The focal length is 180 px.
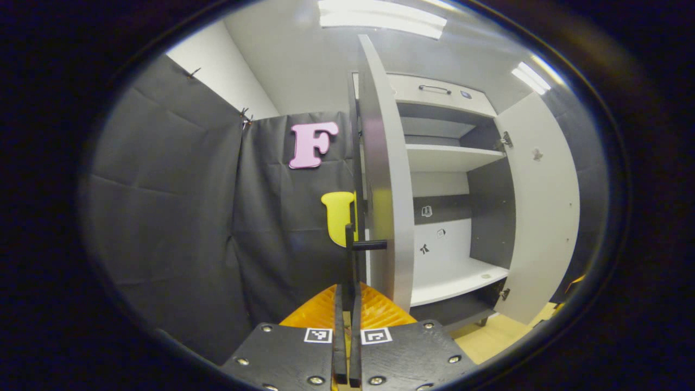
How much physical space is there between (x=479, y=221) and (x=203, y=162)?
131.4cm

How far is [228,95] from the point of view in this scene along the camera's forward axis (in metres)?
1.04

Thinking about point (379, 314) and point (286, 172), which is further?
point (286, 172)

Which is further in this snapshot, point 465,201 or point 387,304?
point 465,201

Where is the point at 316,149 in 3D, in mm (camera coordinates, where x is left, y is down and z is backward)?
(179, -339, -976)

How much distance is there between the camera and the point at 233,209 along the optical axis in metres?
0.85

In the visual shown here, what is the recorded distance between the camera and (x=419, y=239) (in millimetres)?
664

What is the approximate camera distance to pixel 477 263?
1.799 feet

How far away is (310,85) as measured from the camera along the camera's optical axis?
1856mm

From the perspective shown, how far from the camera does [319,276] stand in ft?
2.89

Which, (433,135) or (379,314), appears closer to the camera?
(379,314)

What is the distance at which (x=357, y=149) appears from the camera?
380 mm

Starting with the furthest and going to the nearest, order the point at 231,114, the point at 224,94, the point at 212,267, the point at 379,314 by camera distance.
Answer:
the point at 224,94 > the point at 231,114 > the point at 212,267 > the point at 379,314

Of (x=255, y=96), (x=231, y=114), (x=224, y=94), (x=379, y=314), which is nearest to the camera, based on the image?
(x=379, y=314)

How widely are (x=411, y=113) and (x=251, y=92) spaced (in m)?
1.98

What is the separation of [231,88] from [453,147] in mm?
1874

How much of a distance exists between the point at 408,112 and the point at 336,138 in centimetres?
56.8

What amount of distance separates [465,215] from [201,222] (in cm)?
119.8

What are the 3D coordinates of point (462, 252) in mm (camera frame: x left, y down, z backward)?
(-546, 282, -652)

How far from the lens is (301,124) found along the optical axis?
3.254 feet

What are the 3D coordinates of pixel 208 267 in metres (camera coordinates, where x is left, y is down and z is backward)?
(0.625, 0.352, -0.539)

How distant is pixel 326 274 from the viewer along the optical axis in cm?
88.4

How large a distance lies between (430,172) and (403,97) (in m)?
0.39
